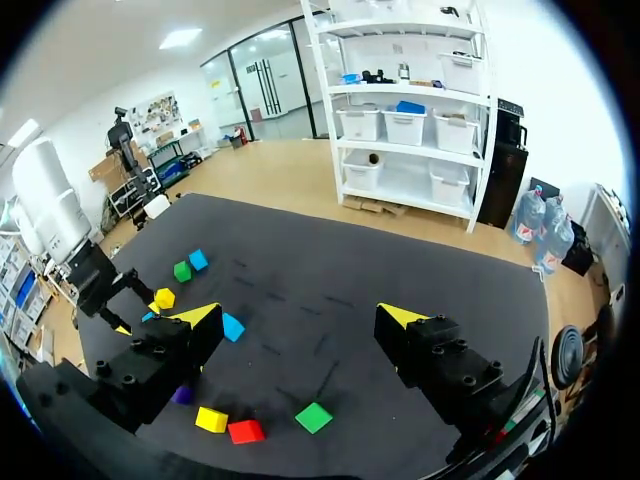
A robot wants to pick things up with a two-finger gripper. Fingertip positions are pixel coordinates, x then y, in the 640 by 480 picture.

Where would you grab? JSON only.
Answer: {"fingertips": [[175, 279], [195, 269]]}

